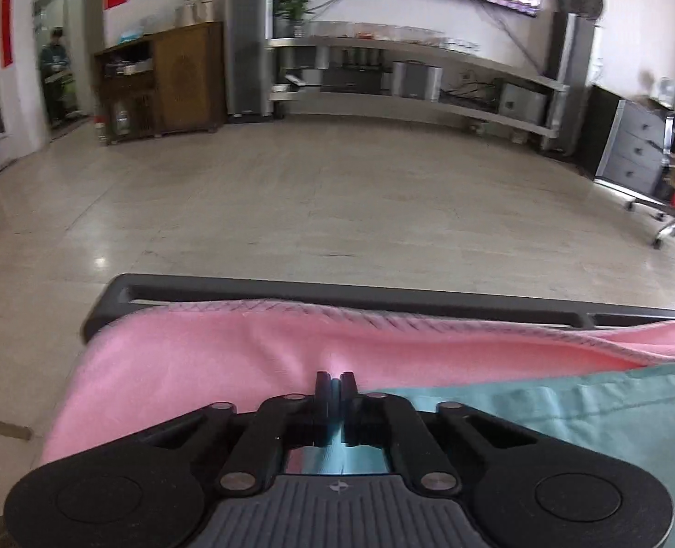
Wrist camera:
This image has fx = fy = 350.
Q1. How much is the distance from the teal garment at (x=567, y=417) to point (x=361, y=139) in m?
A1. My estimate is 1.60 m.

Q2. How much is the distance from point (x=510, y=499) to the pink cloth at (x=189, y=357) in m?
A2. My estimate is 0.16 m.

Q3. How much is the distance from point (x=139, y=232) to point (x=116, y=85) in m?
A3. My estimate is 1.24 m.

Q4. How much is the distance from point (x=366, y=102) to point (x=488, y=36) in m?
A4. My estimate is 0.83 m.

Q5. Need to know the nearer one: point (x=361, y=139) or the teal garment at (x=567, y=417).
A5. Should be the teal garment at (x=567, y=417).

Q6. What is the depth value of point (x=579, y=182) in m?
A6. It's roughly 1.52 m from the lens.

